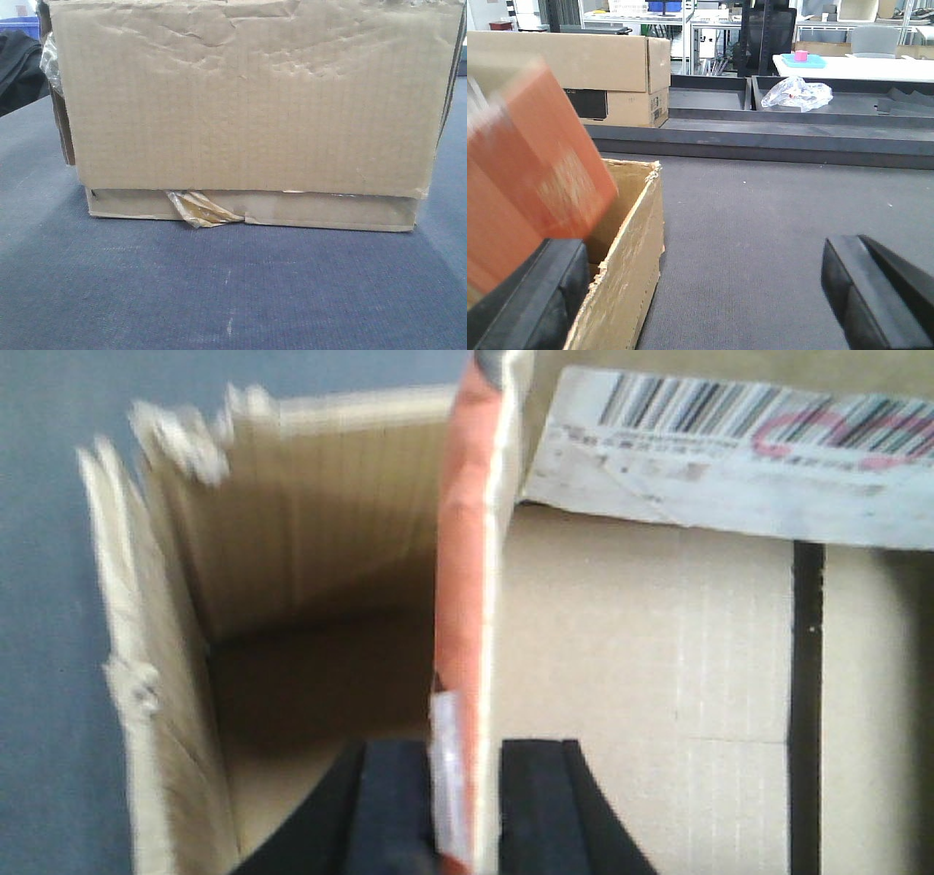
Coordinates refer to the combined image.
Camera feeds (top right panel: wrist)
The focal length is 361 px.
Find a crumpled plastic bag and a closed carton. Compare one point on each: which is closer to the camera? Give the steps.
Crumpled plastic bag: at (796, 93), depth ≈ 153.9 cm
Closed carton: at (570, 65), depth ≈ 85.7 cm
Compare the depths: 85.7 < 153.9
Answer: closed carton
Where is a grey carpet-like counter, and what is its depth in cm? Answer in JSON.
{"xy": [759, 219], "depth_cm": 69.9}
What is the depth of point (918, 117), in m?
1.10
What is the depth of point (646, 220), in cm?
42.3
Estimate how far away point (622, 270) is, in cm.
34.6
